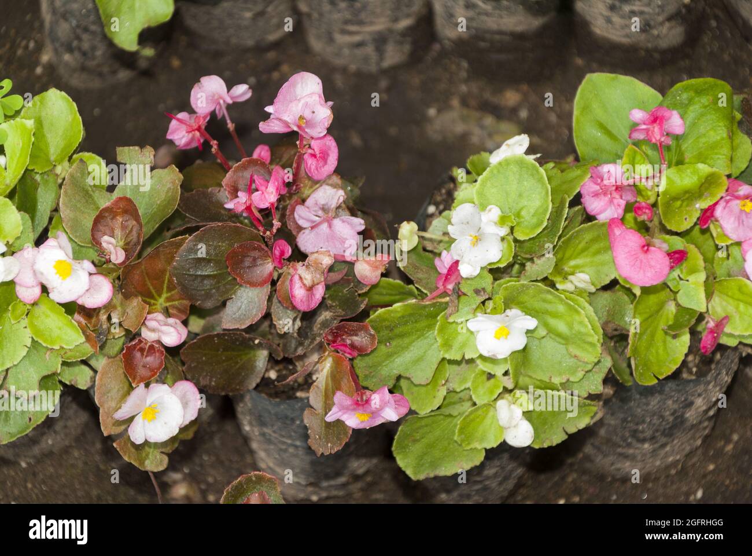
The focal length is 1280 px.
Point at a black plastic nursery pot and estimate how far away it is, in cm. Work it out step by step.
Location: (300, 460)
Opposite edges: (235, 414), (383, 494)
Size in the image = √((383 - 235)² + (494 - 414)²) = 168 px
Physical size ≈ 12.7 cm
Distance = focal length · physical size / size in the image = 1280 · 12.7 / 168 = 96.8 cm
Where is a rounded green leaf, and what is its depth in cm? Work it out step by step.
Location: (608, 114)
Opposite edges: (583, 160), (629, 77)
Size in the image = √((629 - 583)² + (160 - 77)²) = 95 px
Physical size ≈ 6.5 cm
Distance = focal length · physical size / size in the image = 1280 · 6.5 / 95 = 87.6 cm
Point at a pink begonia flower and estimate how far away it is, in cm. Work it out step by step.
Location: (159, 410)
Opposite edges: (119, 420), (200, 395)
Size in the image = √((200 - 119)² + (420 - 395)²) = 85 px
Physical size ≈ 5.4 cm
Distance = focal length · physical size / size in the image = 1280 · 5.4 / 85 = 81.3 cm
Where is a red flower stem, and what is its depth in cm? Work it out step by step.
Location: (232, 131)
Opposite edges: (220, 102), (244, 157)
Size in the image = √((244 - 220)² + (157 - 102)²) = 60 px
Physical size ≈ 4.0 cm
Distance = focal length · physical size / size in the image = 1280 · 4.0 / 60 = 85.3 cm
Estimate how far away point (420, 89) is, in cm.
116.4
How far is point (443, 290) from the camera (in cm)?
81.4
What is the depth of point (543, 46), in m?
1.135
